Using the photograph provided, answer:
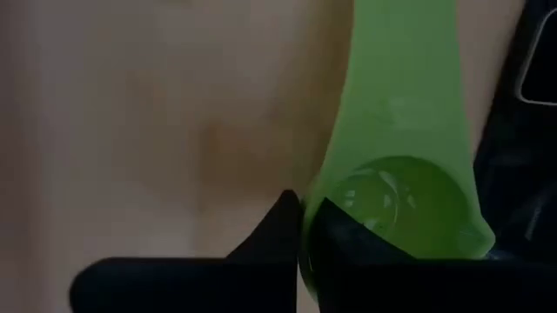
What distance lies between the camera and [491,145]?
0.488 ft

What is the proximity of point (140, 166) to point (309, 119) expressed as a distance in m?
0.063

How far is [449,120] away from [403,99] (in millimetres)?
26

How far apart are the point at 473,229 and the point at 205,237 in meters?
0.113

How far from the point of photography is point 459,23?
0.408 feet

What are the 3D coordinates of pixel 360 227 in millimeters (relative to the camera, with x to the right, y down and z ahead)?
(22, 18, 76)

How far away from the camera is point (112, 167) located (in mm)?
89

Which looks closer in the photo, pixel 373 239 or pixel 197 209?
pixel 373 239

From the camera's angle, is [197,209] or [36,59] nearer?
[36,59]

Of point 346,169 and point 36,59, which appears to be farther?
point 346,169

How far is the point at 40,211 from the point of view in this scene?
0.279ft

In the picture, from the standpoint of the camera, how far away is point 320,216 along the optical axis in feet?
0.273

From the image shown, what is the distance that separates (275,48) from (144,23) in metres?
0.042

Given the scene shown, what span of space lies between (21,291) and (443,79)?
0.174m

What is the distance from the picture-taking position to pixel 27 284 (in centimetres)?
9.0

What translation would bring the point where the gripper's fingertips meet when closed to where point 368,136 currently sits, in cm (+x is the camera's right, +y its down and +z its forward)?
(2.5, -2.8, 0.1)

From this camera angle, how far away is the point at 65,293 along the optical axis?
95 mm

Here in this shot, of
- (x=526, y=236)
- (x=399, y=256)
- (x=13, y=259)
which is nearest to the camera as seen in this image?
(x=399, y=256)

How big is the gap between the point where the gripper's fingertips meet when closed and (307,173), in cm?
1.6

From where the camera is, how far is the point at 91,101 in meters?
0.082

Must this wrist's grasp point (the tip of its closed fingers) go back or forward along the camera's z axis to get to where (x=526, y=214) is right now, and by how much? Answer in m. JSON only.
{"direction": "forward", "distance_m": 0.032}

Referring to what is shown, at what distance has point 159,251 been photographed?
0.338 ft

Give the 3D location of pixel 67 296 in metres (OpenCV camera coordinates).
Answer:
(-0.073, 0.047, 0.095)

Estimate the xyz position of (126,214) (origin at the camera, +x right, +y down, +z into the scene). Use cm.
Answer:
(-5.2, 1.9, 9.5)

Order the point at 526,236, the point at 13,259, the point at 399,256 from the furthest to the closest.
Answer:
1. the point at 526,236
2. the point at 13,259
3. the point at 399,256

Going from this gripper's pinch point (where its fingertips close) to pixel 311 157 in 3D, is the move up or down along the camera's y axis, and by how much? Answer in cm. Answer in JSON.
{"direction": "up", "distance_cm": 2.0}

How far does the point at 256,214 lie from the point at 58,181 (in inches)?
2.62
